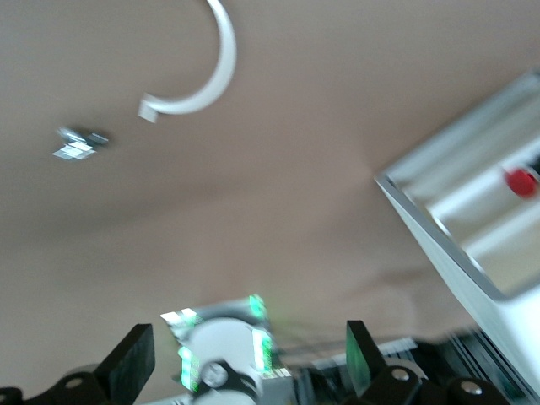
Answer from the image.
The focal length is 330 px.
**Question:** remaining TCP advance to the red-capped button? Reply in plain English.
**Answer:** Along the gripper's pointing direction, the red-capped button lies ahead of the fingertips by 0.206 m.

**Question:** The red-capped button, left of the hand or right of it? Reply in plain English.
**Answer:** From the hand's current position, the red-capped button is to the right.

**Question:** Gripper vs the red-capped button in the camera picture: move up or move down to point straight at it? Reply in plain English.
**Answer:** Judging by the wrist camera, the tool tip reaches alignment with the red-capped button by moving up.

